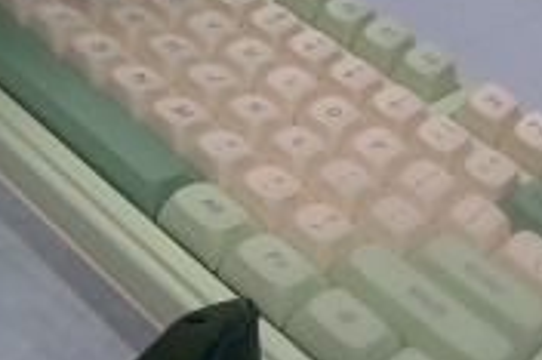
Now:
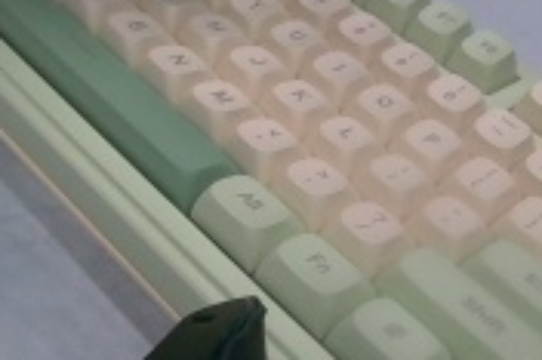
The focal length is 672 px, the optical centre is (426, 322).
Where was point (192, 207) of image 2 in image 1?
[158, 213]
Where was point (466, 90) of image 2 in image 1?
[409, 100]
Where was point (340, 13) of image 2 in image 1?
[290, 31]
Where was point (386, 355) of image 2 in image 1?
[339, 339]
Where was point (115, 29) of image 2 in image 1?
[79, 51]
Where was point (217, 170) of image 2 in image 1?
[180, 179]
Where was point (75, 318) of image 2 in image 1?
[52, 319]
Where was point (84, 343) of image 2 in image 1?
[62, 341]
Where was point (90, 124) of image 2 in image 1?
[59, 140]
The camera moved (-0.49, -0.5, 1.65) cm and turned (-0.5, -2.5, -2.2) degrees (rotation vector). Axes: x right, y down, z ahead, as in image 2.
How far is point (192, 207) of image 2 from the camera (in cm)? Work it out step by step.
Same point in image 1: (158, 213)
Lens distortion: small
With the camera's turn undone = (158, 213) rotated by (0.5, 2.5, 2.2) degrees = (195, 199)
Parallax in y = 199 - 207 = -8 px, too small to triangulate
Estimated depth: about 15.7 cm
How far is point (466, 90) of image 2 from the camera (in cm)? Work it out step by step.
Same point in image 1: (409, 100)
Lens distortion: small
With the camera's turn undone = (409, 100) rotated by (0.5, 2.5, 2.2) degrees = (447, 94)
Parallax in x = 447 - 466 = -19 px
Pixels from centre = 447 - 426 = 21 px
Depth = (focal length * move right - pixels from centre * move ahead) / parallax = (672 * (-0.49) - 21 * 1.65) / (-19) = (-329.28 - 34.65) / (-19) = -363.93 / (-19) = 19.2 cm
